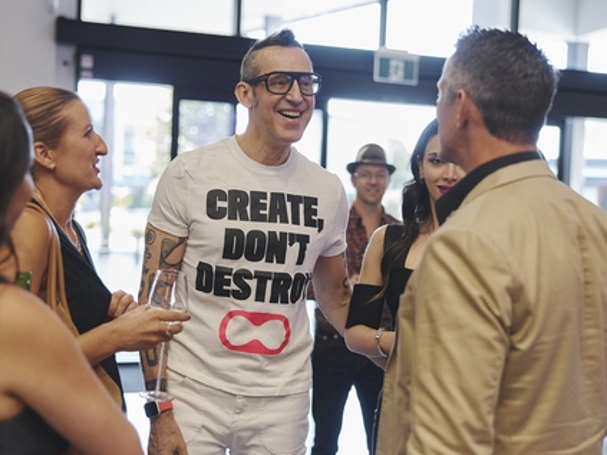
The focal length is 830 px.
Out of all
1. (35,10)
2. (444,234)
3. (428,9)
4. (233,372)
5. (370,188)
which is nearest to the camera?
(444,234)

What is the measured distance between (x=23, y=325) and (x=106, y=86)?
6.24 metres

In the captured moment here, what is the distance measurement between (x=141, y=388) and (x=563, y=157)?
5.26 m

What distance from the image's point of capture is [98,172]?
2058mm

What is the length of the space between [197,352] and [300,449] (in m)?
0.39

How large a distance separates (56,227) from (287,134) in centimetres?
69

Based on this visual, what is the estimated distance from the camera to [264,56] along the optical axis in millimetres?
2255

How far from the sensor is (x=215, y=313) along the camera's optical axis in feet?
7.07

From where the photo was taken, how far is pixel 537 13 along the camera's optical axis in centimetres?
878

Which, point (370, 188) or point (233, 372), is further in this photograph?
point (370, 188)

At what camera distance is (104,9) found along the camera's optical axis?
689cm

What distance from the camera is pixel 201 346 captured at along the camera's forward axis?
215 cm

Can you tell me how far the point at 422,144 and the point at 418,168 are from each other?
0.09 metres

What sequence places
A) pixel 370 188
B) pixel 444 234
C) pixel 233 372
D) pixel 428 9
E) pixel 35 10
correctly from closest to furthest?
pixel 444 234 → pixel 233 372 → pixel 370 188 → pixel 35 10 → pixel 428 9

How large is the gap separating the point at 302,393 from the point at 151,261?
21.0 inches

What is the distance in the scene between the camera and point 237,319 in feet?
7.06

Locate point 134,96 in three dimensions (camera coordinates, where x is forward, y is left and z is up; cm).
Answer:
(709, 146, 113)

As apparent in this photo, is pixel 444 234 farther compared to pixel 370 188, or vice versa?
pixel 370 188

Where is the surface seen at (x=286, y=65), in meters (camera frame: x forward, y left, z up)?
(2.23, 0.05, 0.44)

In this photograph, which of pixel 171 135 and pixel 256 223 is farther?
pixel 171 135

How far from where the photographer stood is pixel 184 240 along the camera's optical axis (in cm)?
220

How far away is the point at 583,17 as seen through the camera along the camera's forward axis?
9.02 metres

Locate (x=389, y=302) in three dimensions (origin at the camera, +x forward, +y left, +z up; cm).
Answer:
(234, -24, -21)
